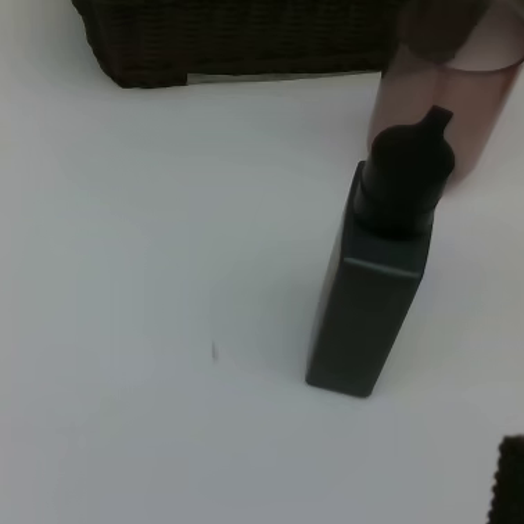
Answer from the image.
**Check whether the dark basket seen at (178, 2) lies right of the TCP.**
No

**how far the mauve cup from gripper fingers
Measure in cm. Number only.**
39.8

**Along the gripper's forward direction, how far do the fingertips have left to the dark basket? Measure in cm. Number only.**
38.7

